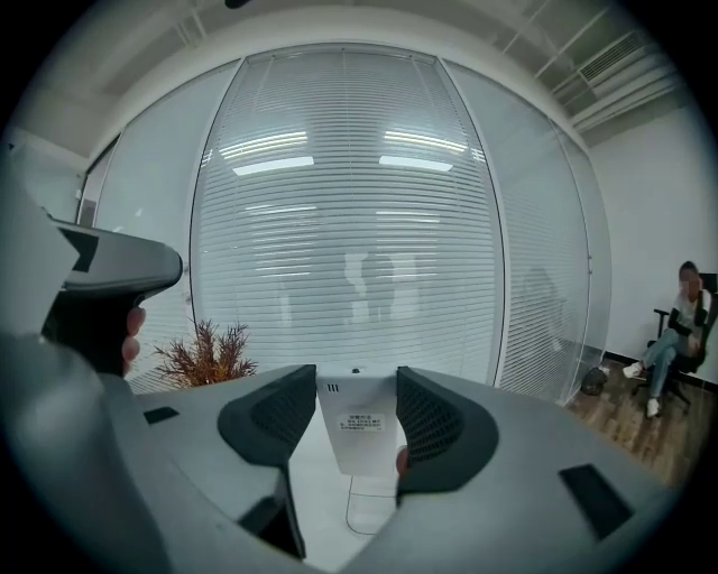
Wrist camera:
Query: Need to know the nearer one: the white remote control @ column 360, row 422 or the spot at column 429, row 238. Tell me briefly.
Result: The closer one is the white remote control @ column 360, row 422.
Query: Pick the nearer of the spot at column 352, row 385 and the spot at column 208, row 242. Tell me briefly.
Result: the spot at column 352, row 385
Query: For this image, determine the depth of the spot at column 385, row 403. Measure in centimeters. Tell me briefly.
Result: The depth is 8.9 cm.
